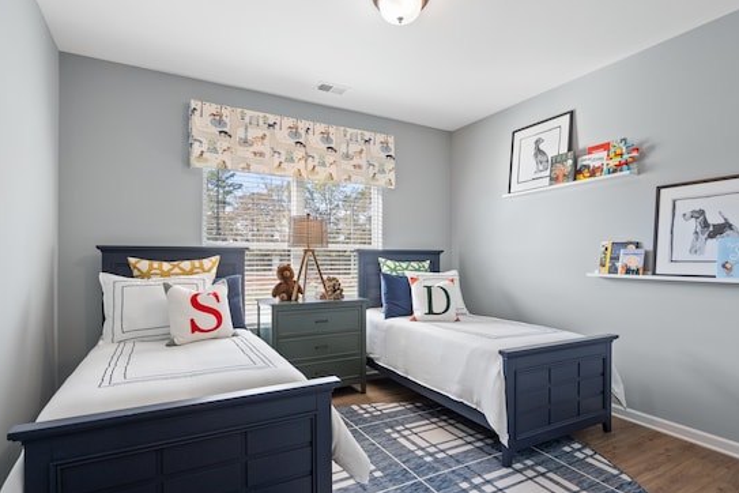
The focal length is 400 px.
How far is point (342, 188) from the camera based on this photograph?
3.94 m

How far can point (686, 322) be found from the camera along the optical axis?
252 cm

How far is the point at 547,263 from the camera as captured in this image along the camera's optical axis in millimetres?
3442

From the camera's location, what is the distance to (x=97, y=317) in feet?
9.58

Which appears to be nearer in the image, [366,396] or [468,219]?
[366,396]

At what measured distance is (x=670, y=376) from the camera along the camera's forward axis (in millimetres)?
2577

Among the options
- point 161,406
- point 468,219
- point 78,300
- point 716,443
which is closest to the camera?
point 161,406

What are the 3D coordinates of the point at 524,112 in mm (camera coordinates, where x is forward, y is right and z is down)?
(3682, 1409, -1206)

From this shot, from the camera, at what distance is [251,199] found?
3.51 metres

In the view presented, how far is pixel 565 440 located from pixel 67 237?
361 centimetres

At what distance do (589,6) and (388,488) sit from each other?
2811 mm

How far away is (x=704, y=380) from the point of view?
2410 millimetres

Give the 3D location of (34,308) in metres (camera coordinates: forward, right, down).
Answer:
(2.28, -1.87, 0.35)

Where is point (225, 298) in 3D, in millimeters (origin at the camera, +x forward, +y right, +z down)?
(2488, -885, 327)

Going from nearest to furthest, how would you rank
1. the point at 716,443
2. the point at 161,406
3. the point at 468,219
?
the point at 161,406
the point at 716,443
the point at 468,219

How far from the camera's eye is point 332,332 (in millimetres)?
3248

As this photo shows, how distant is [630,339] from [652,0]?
2.12m

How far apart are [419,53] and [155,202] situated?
7.36 feet

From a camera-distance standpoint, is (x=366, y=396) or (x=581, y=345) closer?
(x=581, y=345)

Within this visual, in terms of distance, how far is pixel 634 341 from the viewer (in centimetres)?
279

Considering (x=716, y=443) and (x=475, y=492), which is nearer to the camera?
(x=475, y=492)

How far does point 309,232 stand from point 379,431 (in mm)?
1609

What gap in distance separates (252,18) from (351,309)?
213cm
